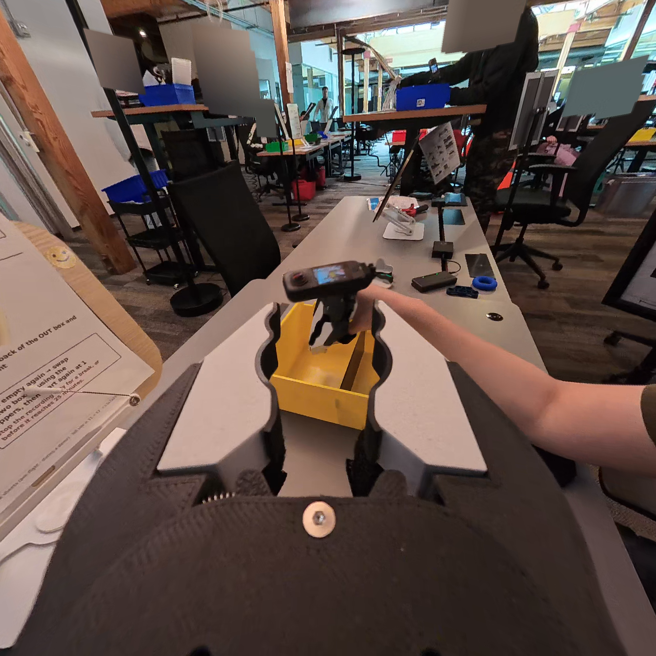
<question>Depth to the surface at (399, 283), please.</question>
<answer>0.88 m</answer>
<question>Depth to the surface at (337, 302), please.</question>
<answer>0.41 m</answer>
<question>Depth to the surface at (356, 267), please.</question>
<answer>0.39 m</answer>
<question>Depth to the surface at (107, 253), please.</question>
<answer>2.52 m</answer>
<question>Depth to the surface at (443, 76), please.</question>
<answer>1.73 m</answer>
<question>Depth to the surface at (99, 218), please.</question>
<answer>2.40 m</answer>
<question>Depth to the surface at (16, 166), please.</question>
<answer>3.18 m</answer>
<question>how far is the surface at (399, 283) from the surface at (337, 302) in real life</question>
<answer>0.53 m</answer>
